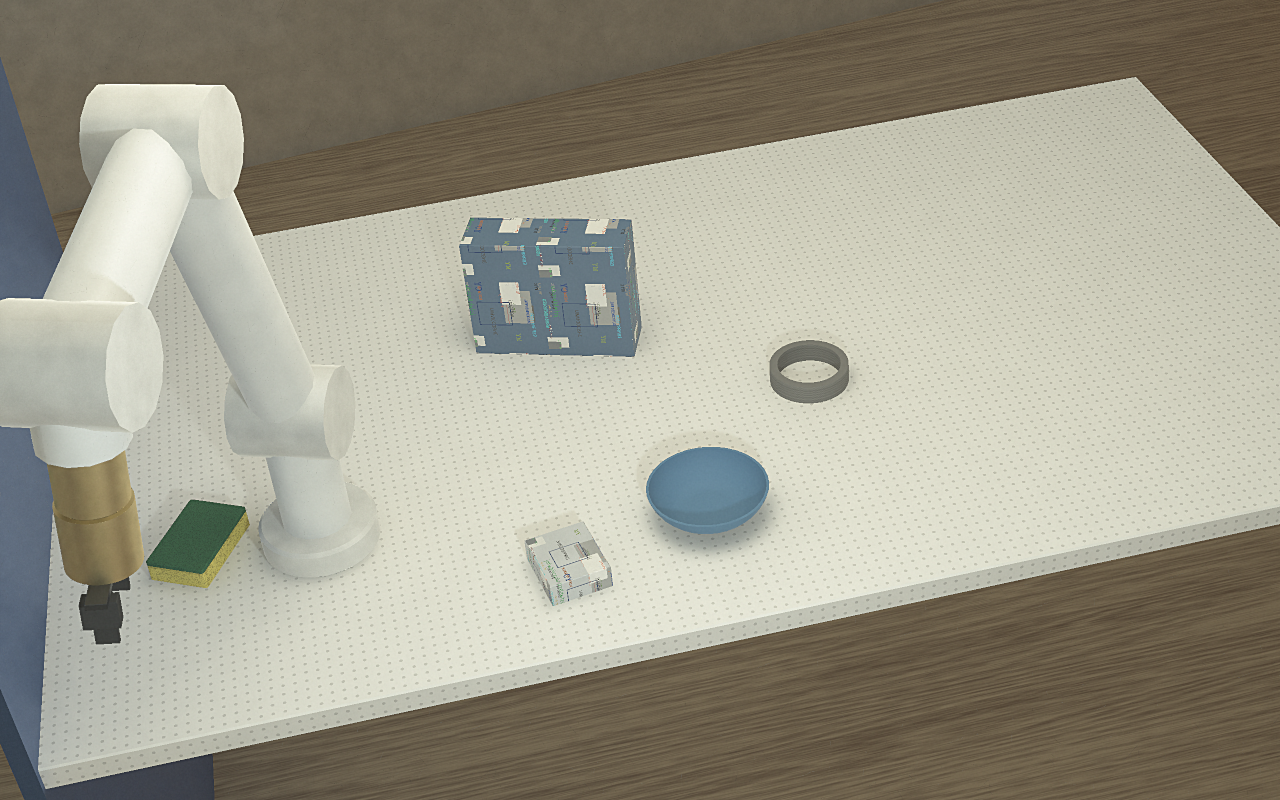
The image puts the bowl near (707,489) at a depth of 6.7 feet.
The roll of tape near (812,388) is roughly 0.3 feet across.
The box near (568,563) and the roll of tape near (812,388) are 1.3 feet apart.
